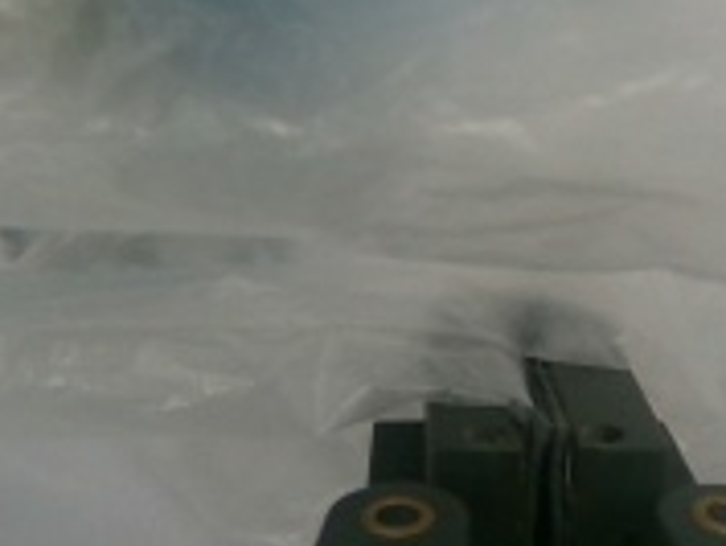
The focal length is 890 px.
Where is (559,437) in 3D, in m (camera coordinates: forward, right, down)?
(0.080, 0.018, 0.015)

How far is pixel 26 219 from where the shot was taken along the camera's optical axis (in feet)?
0.476

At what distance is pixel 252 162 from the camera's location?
14.1cm

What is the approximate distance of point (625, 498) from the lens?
0.076 m

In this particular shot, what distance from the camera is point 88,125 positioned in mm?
145

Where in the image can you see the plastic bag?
(592, 96)

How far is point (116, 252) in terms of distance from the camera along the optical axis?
141mm

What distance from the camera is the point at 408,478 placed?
0.085 m

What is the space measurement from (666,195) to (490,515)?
0.077 m

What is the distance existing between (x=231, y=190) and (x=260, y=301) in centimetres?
2.2

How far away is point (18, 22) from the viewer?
0.485 ft

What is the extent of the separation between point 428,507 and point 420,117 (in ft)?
0.268

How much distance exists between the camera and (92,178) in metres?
0.144

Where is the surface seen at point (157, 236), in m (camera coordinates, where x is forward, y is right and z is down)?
(0.142, -0.031, -0.005)
